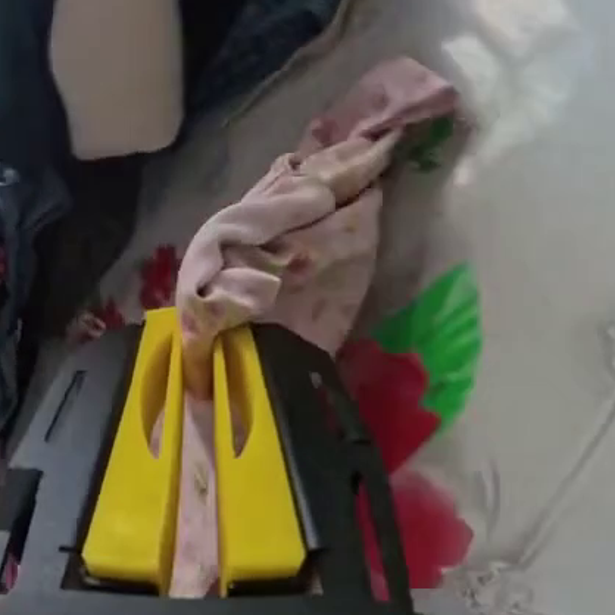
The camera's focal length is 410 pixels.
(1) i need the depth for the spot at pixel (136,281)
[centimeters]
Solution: 54.0cm.
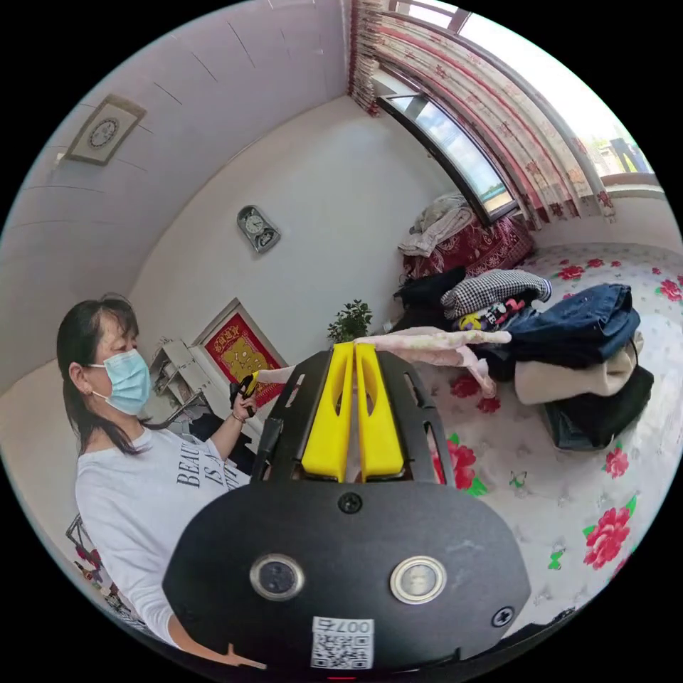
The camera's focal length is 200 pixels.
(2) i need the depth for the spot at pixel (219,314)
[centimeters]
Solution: 207.9cm.
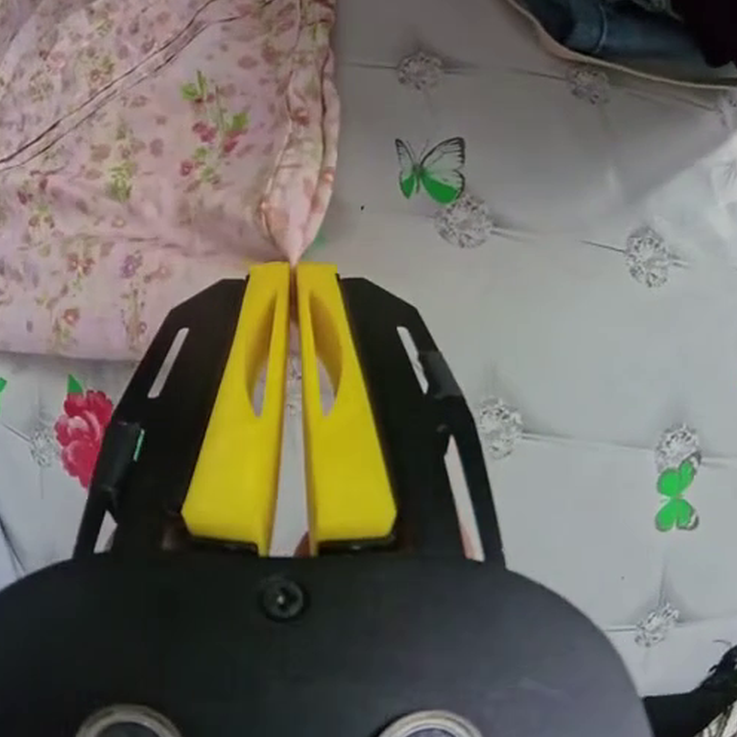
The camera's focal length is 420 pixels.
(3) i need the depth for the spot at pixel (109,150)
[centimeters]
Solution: 31.4cm.
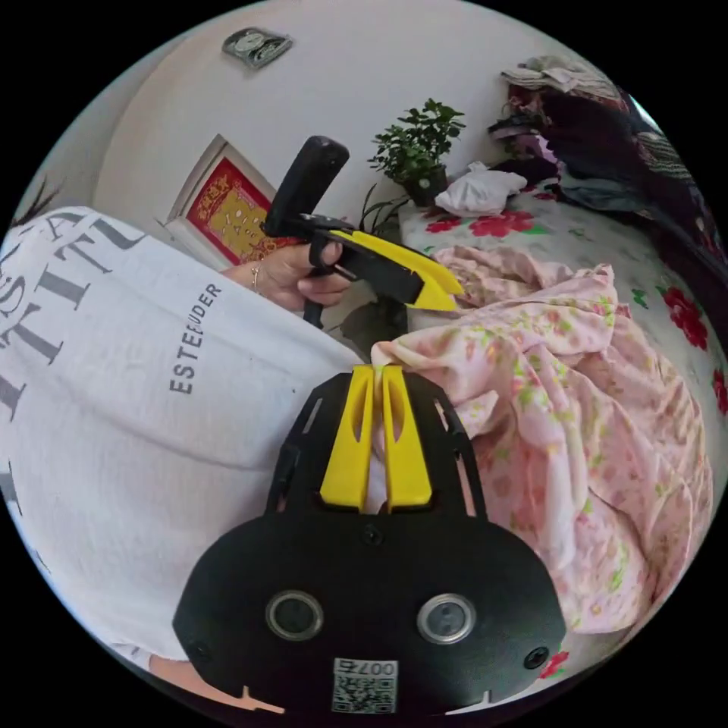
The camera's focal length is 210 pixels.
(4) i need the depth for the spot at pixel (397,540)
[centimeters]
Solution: 4.3cm.
